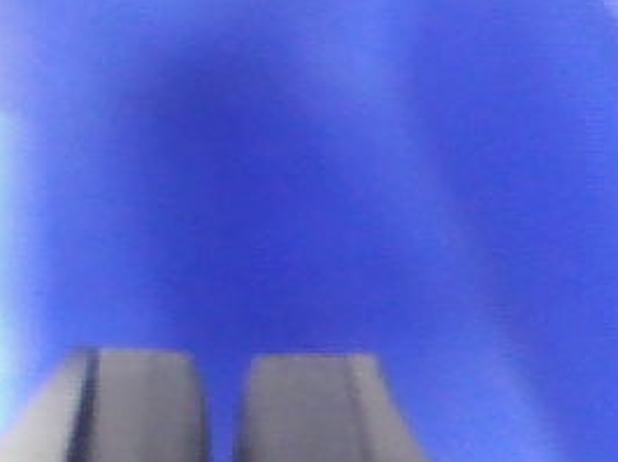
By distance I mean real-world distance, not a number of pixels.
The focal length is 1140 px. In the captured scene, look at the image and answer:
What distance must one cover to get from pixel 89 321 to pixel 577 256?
195mm

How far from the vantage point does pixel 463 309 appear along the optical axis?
1.592 ft

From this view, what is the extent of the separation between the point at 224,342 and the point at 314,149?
12.2cm

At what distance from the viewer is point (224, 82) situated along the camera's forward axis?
0.565 meters

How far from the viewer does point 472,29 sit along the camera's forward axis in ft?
1.570

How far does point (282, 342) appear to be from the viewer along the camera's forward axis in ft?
1.544

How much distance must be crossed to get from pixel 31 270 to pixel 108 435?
398 mm

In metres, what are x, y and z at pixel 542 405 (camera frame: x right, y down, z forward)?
(0.086, 0.065, 0.447)

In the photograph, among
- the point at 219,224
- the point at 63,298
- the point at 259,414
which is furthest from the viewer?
the point at 219,224

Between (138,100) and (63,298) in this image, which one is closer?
(63,298)

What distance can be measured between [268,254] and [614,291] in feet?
0.540

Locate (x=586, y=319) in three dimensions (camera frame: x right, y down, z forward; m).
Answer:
(0.094, 0.030, 0.409)

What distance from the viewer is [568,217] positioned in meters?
0.414

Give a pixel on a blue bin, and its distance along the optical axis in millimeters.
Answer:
(586, 258), 405 millimeters

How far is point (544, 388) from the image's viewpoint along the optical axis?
44.5 centimetres

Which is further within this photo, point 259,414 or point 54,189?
point 54,189

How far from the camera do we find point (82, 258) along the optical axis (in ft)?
1.622

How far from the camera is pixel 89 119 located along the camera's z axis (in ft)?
1.803
